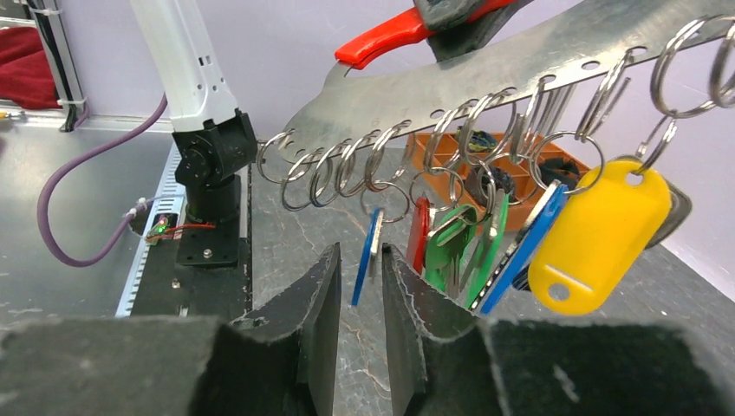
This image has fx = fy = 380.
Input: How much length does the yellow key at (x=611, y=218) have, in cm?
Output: Around 4.3cm, longest side.
